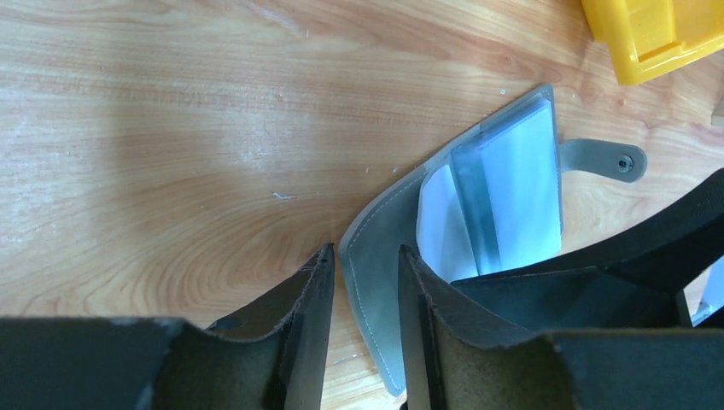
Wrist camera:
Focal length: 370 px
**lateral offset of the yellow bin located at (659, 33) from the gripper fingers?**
From here, 145 millimeters to the right.

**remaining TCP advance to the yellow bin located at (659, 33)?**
101 millimeters along the approach axis.

